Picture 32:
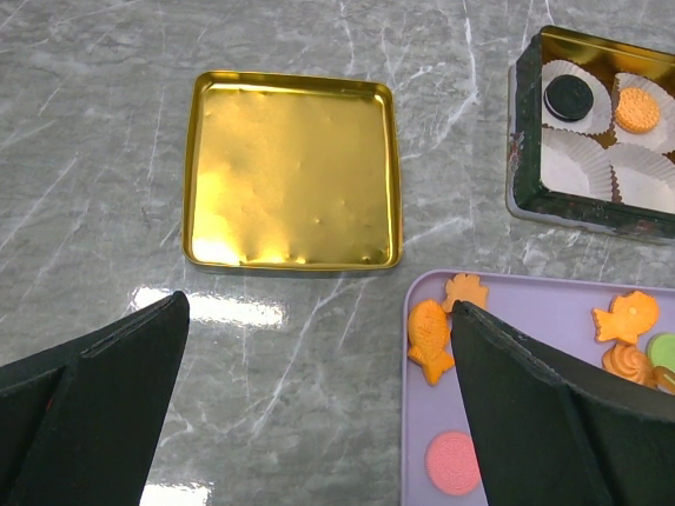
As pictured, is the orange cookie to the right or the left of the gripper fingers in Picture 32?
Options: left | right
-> right
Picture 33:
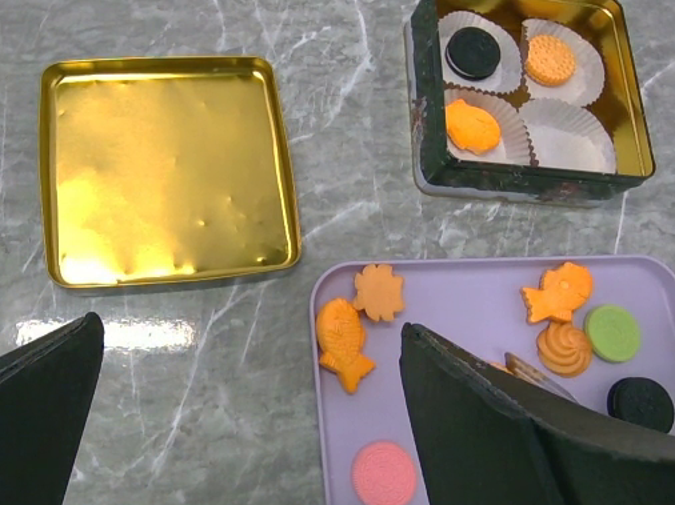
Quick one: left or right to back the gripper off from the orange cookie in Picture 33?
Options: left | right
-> left
